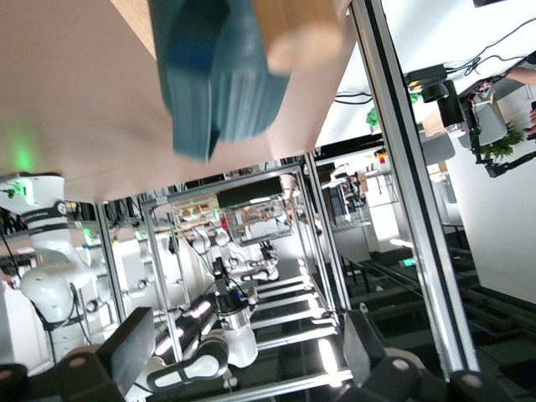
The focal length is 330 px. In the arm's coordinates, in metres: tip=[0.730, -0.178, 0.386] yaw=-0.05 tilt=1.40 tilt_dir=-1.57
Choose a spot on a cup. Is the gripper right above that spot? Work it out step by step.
Cup: at (219, 71)
Going straight down, the gripper lands at: (206, 158)
Gap right in the image ~ 0.019 m
Gap up in the image ~ 0.047 m
Image right, in the arm's axes = (cos(yaw), sin(yaw)) = (cos(-0.05), sin(-0.05)) = (0.999, -0.050)
Image up, in the arm's axes = (-sin(yaw), cos(yaw)) = (0.050, 0.999)
Move = gap right * image right + gap up * image up = 0.019 * (0.999, -0.050) + 0.047 * (0.050, 0.999) = (0.021, 0.046) m
Goal = tip + move = (0.730, -0.178) + (0.021, 0.046) = (0.751, -0.132) m
Distance to move = sqrt(0.021**2 + 0.046**2) = 0.051 m
Lined up (within 0.02 m)? 0.051 >= 0.02, so no
